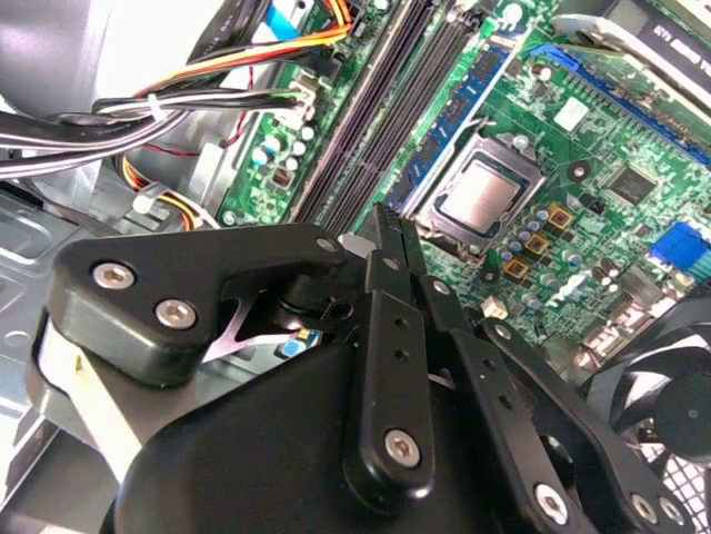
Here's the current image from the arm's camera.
**Question:** Compute the depth difference, pixel (662, 307) minus pixel (509, 470). Tell me briefly.
**Answer:** About 16.0 cm further away.

**Question:** Looking at this photo, what's the depth of pixel (707, 350)? Tell me briefly.
**Answer:** 20.5 cm.

**Question:** Pixel (670, 468) is how far from the camera? Tell me briefly.
**Answer:** Maybe 19.0 cm.

